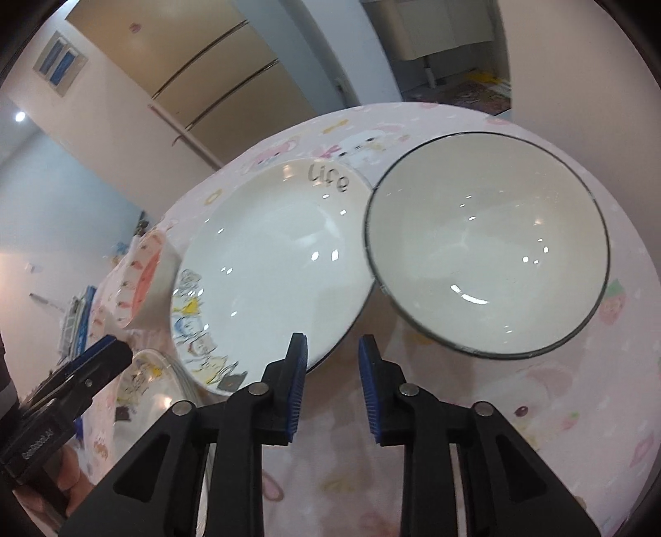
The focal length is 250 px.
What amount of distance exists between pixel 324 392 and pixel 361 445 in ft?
0.137

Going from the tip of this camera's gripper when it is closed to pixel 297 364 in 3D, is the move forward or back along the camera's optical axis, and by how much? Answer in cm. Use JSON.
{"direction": "back", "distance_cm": 3.8}

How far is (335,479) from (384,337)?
96mm

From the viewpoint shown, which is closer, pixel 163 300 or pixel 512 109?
pixel 163 300

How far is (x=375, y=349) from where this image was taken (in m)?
0.101

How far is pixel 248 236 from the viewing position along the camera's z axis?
0.816 ft

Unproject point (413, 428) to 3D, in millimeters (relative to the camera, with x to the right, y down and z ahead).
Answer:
(24, 43, 59)

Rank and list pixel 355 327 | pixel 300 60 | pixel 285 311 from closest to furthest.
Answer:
pixel 355 327, pixel 285 311, pixel 300 60

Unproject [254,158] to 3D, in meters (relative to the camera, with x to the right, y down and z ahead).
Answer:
(-0.107, -0.169, 0.328)

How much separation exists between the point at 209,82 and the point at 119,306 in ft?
3.370

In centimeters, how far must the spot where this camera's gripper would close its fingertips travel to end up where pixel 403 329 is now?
4.6

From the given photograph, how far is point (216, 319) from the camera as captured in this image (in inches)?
8.32

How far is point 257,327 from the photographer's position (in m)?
0.192

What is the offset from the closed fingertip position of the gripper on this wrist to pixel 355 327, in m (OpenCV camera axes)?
(0.015, -0.004, 0.029)

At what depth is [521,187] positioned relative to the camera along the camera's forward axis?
101 millimetres

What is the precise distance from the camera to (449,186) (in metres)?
0.123

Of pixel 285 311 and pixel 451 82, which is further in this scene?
pixel 451 82

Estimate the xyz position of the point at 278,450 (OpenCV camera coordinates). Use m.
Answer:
(-0.035, 0.118, 0.140)

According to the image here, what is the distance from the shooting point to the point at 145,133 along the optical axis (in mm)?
1111

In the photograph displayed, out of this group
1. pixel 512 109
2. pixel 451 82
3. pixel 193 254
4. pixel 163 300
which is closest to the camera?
pixel 163 300

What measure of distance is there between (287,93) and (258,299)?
1096 mm

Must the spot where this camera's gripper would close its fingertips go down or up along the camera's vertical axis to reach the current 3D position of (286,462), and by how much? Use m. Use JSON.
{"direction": "down", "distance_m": 0.087}

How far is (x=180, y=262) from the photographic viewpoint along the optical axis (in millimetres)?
242

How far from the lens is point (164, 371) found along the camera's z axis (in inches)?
7.37

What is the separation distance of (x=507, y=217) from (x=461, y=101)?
171.5 centimetres

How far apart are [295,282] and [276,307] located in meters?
0.025

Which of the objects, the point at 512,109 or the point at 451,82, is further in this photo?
the point at 451,82
